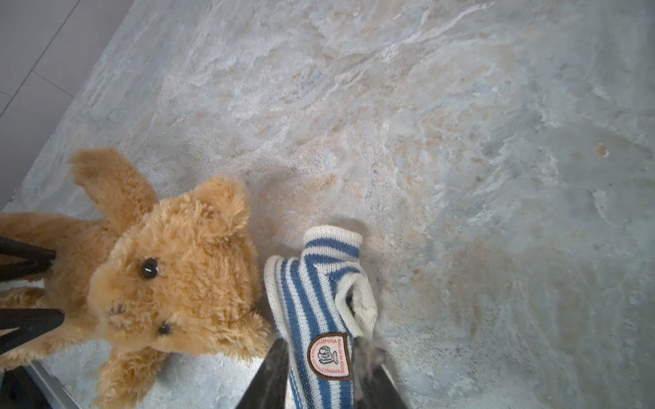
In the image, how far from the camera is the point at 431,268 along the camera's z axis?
0.635 ft

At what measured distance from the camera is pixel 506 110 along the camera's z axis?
211 millimetres

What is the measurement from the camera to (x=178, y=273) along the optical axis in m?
0.161

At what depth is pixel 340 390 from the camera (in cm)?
17.6

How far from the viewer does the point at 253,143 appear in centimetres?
28.7

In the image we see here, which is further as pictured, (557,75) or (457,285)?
(557,75)

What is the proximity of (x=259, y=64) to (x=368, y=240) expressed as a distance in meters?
0.280

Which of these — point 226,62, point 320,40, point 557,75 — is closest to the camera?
point 557,75

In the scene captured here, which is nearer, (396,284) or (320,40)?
(396,284)

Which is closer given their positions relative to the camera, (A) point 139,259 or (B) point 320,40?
(A) point 139,259

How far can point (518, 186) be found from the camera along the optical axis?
0.191 m

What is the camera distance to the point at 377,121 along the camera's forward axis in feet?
0.805

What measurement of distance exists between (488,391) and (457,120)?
212mm

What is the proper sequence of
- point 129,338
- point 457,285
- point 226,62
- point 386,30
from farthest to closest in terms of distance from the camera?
1. point 226,62
2. point 386,30
3. point 457,285
4. point 129,338

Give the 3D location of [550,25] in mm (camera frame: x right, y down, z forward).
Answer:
(223, -174, 220)

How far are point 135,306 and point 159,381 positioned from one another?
13.9 cm

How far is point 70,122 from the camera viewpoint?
43.2 cm

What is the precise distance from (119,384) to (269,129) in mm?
273

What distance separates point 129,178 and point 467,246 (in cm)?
30.1

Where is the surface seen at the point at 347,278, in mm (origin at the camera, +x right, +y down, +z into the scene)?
(25, 43, 182)

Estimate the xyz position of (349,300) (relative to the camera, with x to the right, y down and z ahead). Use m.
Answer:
(0.028, 0.062, 0.191)

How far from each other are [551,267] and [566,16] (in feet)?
0.737

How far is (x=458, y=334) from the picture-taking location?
176 millimetres
